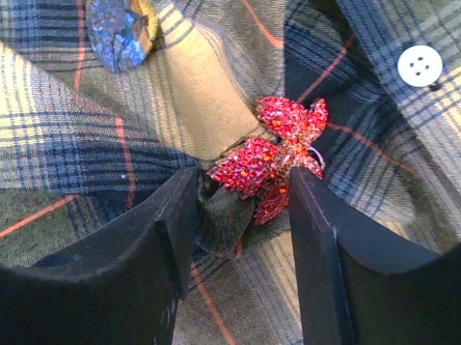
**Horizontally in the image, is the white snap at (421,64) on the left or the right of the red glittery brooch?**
Right

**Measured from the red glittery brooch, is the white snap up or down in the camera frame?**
Up

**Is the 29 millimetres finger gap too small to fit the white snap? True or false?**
False

